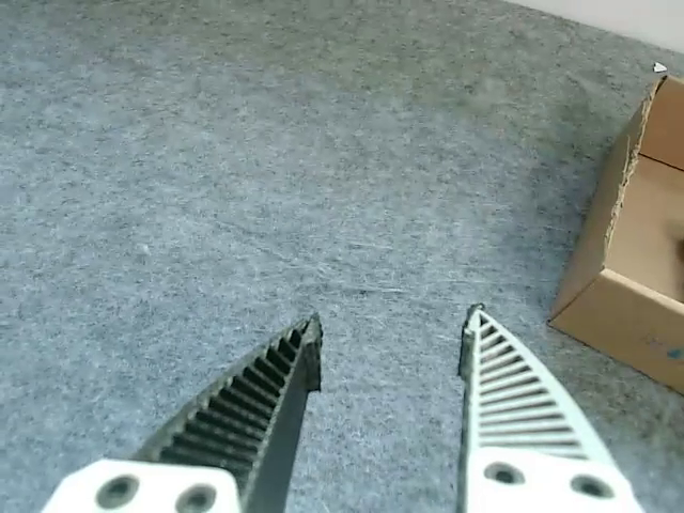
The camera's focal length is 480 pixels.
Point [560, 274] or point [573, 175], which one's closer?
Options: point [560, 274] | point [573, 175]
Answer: point [560, 274]
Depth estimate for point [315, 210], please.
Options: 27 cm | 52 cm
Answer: 27 cm
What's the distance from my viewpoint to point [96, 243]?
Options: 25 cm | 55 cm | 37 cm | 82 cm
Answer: 25 cm
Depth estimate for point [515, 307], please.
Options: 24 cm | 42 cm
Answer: 24 cm
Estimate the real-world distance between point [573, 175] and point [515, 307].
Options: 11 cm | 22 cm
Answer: 11 cm
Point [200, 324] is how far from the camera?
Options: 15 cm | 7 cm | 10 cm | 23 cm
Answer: 23 cm
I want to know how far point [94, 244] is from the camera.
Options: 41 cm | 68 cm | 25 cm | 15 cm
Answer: 25 cm
